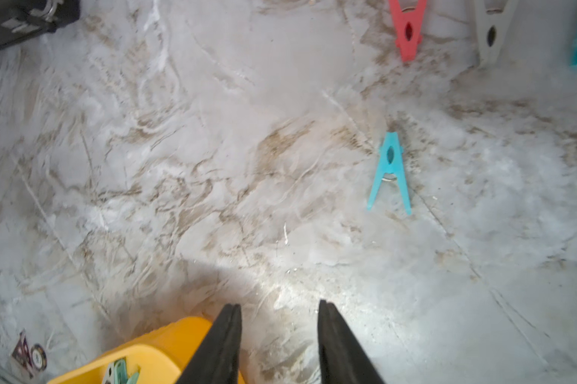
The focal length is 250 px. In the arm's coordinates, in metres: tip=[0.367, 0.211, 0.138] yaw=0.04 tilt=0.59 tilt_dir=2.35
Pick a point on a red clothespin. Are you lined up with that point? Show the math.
Red clothespin: at (407, 19)
Going straight down, the gripper lands at: (343, 233)
Gap right in the picture: about 0.043 m
Gap up in the picture: about 0.143 m
Picture right, in the arm's axes = (cos(yaw), sin(yaw)) = (cos(0.04), sin(0.04)) = (0.999, 0.040)
Picture up, in the arm's axes = (-sin(yaw), cos(yaw)) = (-0.040, 0.999)
Move = gap right * picture right + gap up * picture up = 0.043 * (0.999, 0.040) + 0.143 * (-0.040, 0.999) = (0.037, 0.145) m
Target = tip + move = (0.367, 0.211) + (0.037, 0.145) = (0.404, 0.356) m
Length of the move = sqrt(0.037^2 + 0.145^2) = 0.150 m
Lined up (within 0.02 m)? 0.150 >= 0.02, so no
